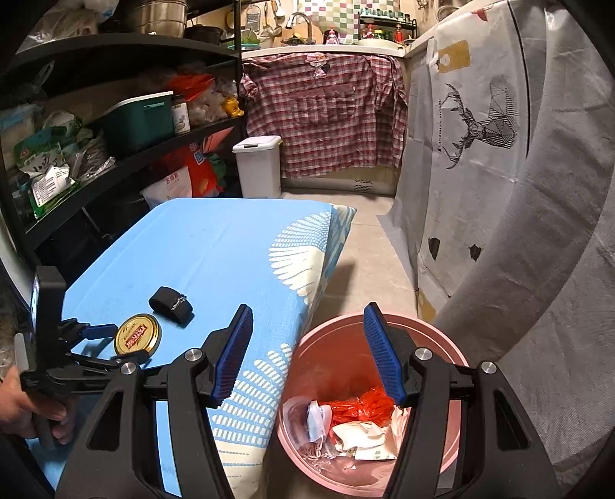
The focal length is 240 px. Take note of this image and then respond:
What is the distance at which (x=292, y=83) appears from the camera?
927 mm

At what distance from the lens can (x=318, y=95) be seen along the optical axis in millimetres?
951

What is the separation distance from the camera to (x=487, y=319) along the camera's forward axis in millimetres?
248

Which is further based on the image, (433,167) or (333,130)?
(333,130)

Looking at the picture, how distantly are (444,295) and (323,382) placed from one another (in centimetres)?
33.6

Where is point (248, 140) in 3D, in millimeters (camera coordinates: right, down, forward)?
(-284, -534, 1020)

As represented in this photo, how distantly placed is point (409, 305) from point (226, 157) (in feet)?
3.715

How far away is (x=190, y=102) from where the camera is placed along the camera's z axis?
69.8 cm

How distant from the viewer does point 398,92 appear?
0.845 meters

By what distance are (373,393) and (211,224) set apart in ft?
1.490

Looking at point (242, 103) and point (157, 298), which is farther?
point (242, 103)

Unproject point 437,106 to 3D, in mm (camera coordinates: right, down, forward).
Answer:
(288, -321, 390)

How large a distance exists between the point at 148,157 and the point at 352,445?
819 mm

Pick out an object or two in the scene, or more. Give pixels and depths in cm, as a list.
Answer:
- pink bin (442, 338): 26.8 cm

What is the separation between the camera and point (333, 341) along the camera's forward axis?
1.039ft

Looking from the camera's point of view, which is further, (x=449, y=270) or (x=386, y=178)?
(x=386, y=178)

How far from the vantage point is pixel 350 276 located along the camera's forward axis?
78.5cm

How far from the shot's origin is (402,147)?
998 millimetres
